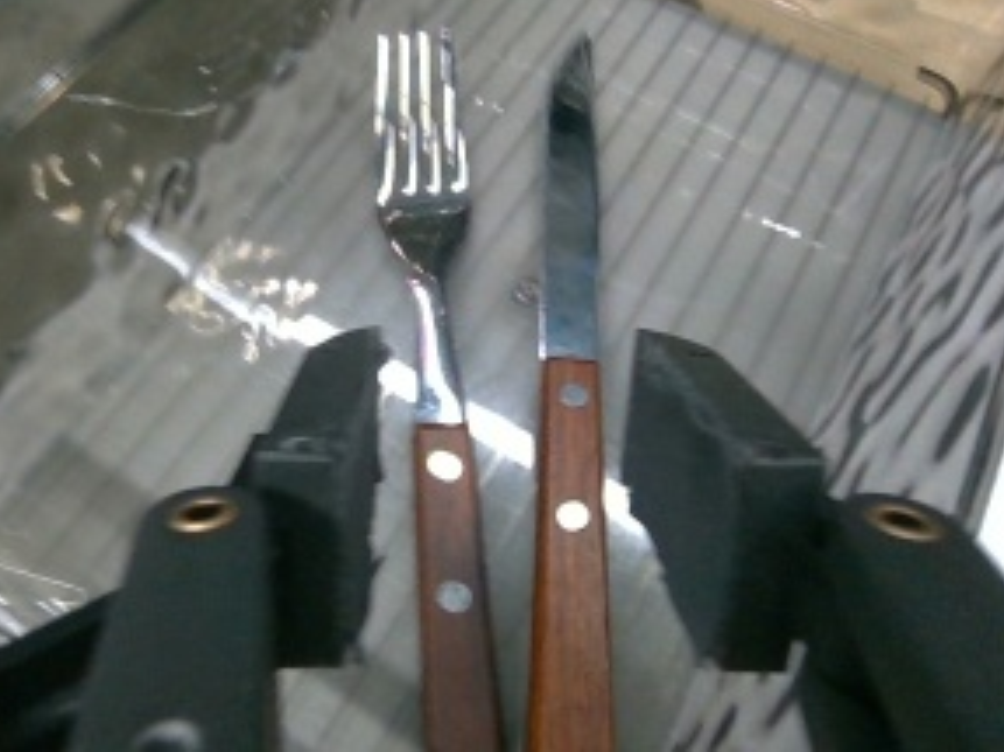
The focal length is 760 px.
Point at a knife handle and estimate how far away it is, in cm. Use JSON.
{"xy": [571, 708], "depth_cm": 12.7}
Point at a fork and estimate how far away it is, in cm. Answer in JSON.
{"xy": [418, 131], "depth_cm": 21.0}
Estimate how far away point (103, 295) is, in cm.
18.6
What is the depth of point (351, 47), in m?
0.220
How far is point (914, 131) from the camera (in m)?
0.211
